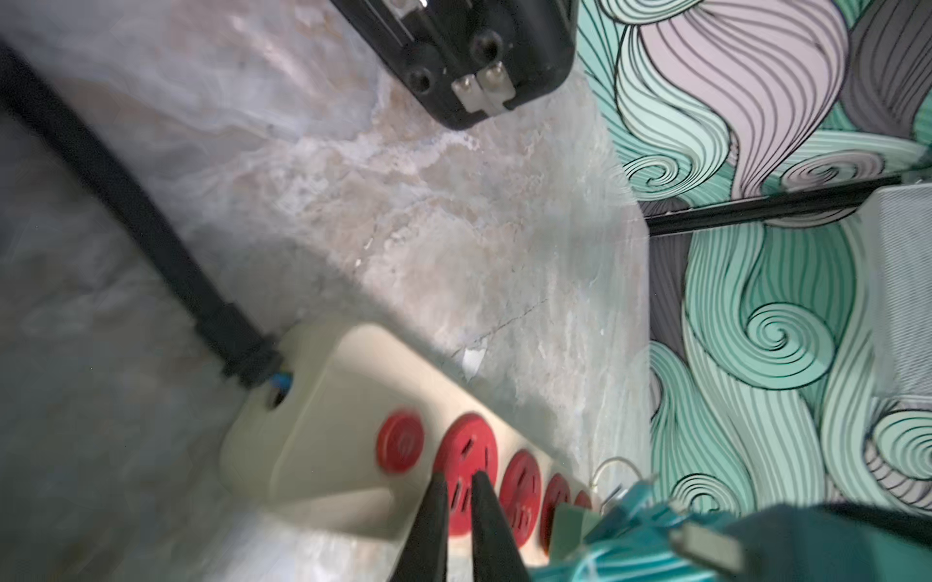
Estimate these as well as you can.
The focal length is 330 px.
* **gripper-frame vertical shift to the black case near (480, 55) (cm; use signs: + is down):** -10.7
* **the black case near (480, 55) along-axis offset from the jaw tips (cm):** 7.3
